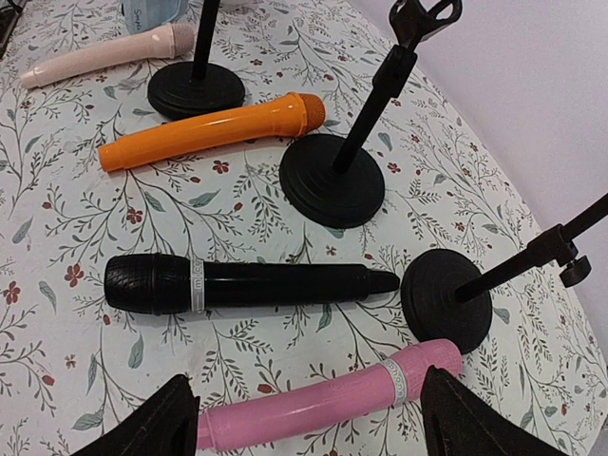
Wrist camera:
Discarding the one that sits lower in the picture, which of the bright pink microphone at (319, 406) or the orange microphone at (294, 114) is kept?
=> The orange microphone
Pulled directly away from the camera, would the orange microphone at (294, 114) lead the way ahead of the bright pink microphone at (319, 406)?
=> Yes
